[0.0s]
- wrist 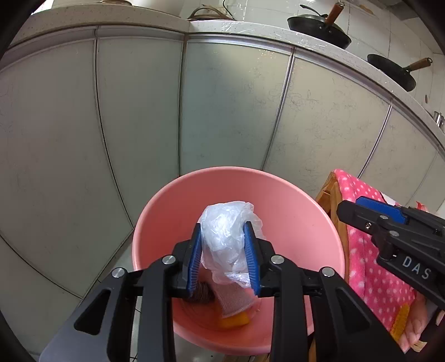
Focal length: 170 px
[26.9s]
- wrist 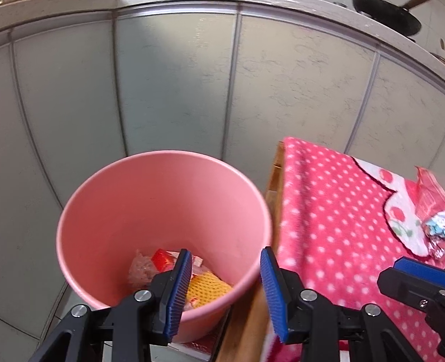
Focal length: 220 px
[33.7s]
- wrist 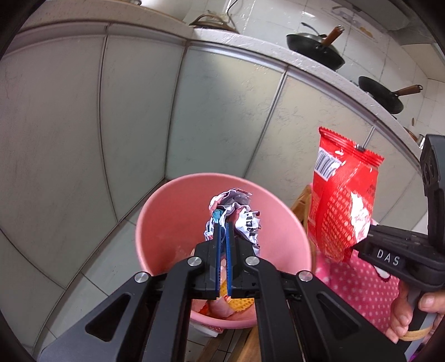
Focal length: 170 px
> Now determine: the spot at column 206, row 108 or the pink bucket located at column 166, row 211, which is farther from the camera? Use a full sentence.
Between the spot at column 206, row 108 and the pink bucket located at column 166, row 211, the object deeper in the scene is the spot at column 206, row 108.
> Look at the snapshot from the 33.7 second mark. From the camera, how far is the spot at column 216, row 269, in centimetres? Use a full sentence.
The range from the camera to the spot at column 216, row 269 is 7.6 centimetres.
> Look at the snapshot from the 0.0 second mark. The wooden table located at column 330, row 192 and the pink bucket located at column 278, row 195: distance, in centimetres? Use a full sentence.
From the wooden table located at column 330, row 192 to the pink bucket located at column 278, row 195 it is 12.8 centimetres.
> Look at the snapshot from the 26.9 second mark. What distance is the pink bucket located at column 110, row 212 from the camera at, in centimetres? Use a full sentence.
The pink bucket located at column 110, row 212 has a depth from the camera of 27.7 centimetres.
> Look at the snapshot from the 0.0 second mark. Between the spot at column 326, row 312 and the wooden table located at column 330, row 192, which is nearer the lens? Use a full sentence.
Of the wooden table located at column 330, row 192 and the spot at column 326, row 312, the one in front from the camera's view is the spot at column 326, row 312.
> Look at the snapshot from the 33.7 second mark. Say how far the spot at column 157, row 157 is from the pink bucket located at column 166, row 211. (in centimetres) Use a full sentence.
The vector from the spot at column 157, row 157 to the pink bucket located at column 166, row 211 has a length of 54.2 centimetres.
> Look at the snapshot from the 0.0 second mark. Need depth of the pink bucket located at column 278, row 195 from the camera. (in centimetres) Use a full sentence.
The pink bucket located at column 278, row 195 appears at a camera distance of 24.1 centimetres.
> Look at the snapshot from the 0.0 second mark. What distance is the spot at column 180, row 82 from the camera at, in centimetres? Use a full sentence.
The spot at column 180, row 82 has a depth from the camera of 56.4 centimetres.
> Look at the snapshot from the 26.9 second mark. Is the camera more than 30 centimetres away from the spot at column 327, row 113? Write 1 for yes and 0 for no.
1
